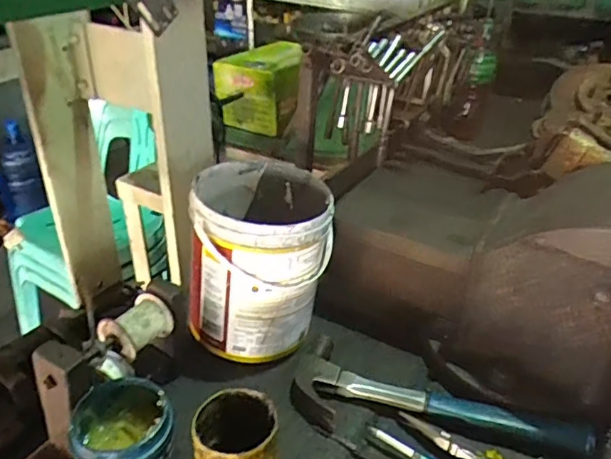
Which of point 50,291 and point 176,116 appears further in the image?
point 50,291

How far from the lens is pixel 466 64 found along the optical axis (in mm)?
1250

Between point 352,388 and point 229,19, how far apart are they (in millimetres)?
1566

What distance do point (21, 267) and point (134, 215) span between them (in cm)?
50.3

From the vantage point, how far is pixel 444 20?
1189 mm

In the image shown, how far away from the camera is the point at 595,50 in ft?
4.911

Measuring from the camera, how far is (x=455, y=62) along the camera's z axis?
47.04 inches

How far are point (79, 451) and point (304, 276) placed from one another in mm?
303

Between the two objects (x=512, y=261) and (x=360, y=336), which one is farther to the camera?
(x=360, y=336)

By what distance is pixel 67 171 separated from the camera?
1.027m

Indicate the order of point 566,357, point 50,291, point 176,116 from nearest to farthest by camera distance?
point 566,357
point 176,116
point 50,291

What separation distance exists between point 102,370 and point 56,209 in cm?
59.5

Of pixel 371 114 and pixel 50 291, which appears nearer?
pixel 371 114

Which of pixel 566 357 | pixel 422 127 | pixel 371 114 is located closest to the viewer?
pixel 566 357

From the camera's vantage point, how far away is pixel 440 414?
0.620 metres

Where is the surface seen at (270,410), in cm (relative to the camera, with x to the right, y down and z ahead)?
(-3.2, 16.7, 50.0)

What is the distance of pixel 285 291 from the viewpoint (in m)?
0.653

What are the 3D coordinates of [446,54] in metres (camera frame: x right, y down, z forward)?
(0.283, -0.352, 1.094)

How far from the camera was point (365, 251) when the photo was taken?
73.6cm

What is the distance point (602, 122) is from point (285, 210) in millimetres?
663

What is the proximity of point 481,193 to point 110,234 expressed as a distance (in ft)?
2.676

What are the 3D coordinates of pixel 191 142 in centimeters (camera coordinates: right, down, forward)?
(-17.6, -13.4, 84.4)

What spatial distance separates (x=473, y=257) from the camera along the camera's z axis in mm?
624
